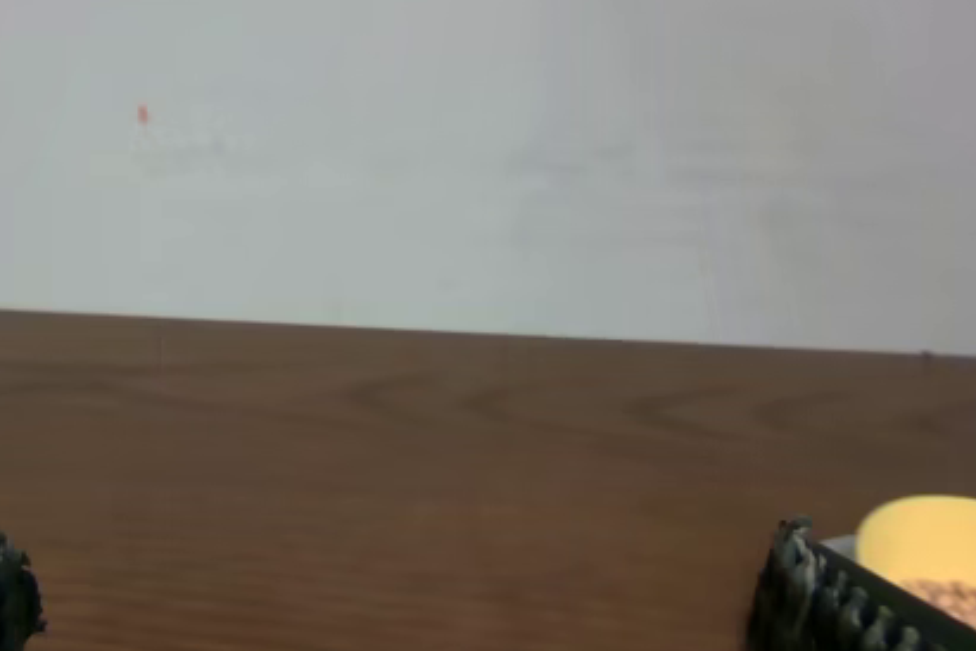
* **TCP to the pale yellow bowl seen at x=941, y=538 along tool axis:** 7.1 inches.
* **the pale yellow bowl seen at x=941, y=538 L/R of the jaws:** Right.
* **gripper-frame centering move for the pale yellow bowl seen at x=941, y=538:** 9.1 inches right, 6.2 inches down.
